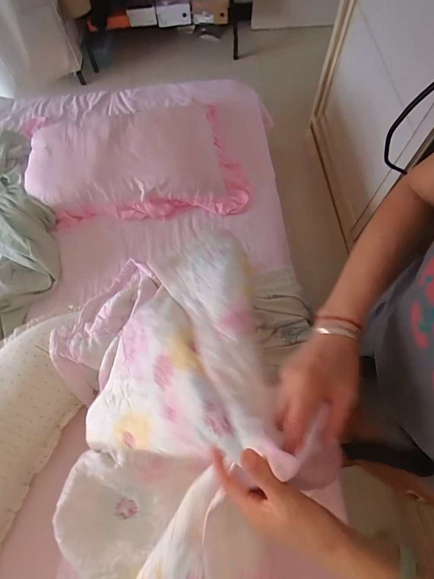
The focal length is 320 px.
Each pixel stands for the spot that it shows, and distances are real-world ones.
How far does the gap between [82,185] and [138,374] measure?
0.671 m

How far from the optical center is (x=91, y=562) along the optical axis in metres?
0.663

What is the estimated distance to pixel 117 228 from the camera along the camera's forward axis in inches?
42.19

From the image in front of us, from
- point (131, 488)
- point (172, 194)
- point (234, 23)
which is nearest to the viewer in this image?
point (131, 488)

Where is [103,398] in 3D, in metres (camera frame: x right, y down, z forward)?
(-0.234, 0.223, 0.664)

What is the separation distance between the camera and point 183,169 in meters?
1.053

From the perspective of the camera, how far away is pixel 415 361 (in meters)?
0.319

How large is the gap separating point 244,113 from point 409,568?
52.91 inches

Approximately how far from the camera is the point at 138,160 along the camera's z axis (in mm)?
1014

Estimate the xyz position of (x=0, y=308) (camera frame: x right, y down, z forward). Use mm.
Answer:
(-624, 55, 933)

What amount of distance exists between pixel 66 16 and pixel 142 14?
39.4 centimetres

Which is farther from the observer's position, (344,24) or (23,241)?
(344,24)

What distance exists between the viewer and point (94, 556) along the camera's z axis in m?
0.668

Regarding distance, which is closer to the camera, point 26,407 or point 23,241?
point 26,407

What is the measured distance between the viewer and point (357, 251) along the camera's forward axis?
0.387 meters

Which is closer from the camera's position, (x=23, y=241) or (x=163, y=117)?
(x=23, y=241)

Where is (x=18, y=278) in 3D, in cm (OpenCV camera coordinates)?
(-58.9, -3.4, 96.0)

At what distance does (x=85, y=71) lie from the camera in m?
1.987

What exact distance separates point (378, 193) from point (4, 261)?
130.2 centimetres

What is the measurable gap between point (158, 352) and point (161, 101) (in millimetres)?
1137

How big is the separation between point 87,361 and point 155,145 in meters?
0.697

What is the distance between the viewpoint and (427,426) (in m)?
0.316

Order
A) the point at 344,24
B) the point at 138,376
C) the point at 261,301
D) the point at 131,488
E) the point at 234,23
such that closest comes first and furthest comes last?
the point at 138,376, the point at 131,488, the point at 261,301, the point at 344,24, the point at 234,23
